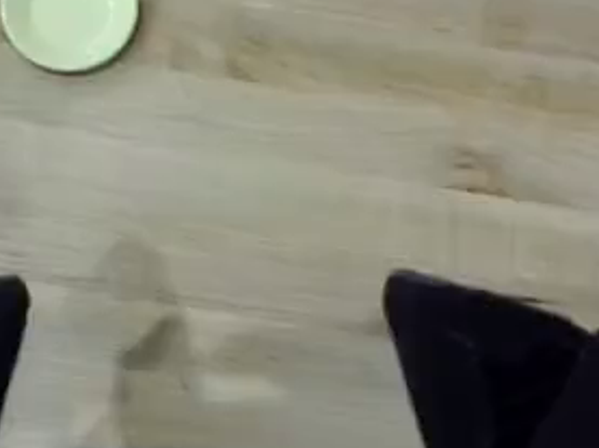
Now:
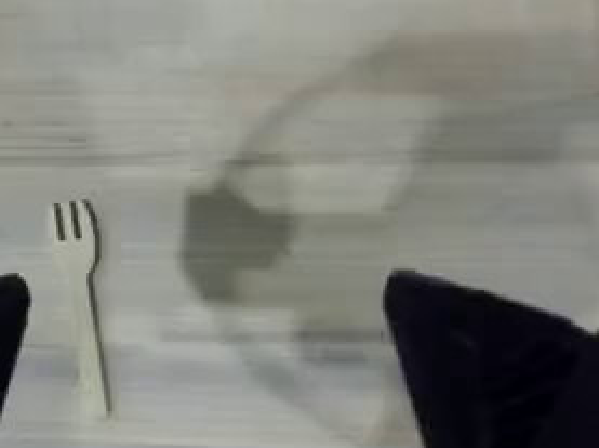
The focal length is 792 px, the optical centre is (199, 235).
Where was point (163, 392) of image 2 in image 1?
out of view
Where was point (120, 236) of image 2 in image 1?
[37, 347]
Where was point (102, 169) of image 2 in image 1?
[34, 285]
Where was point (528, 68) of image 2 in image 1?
[398, 263]
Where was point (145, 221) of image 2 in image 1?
[63, 337]
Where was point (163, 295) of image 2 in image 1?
[65, 407]
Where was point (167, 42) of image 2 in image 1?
[113, 189]
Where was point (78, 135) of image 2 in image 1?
[19, 252]
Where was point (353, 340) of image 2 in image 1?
out of view
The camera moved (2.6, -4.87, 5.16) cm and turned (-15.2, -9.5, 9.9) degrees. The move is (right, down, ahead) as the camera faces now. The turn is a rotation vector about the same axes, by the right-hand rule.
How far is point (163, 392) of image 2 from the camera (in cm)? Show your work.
Match in image 1: out of view, so can't triangulate
Depth: about 40.9 cm
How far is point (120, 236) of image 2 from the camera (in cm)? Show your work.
Match in image 1: (37, 347)
Lens distortion: small
Without the rotation = (37, 347) rotated by (15.2, 9.5, -9.9) degrees = (174, 150)
Shift in y = 150 - 236 = -86 px
Pixels from centre = 150 - 235 = -85 px
Depth = (focal length * move down - pixels from centre * move ahead) / shift = (792 * (-4.87) - (-85) * 5.16) / (-86) = (-3857.04 - (-438.6)) / (-86) = -3418.44 / (-86) = 39.7 cm
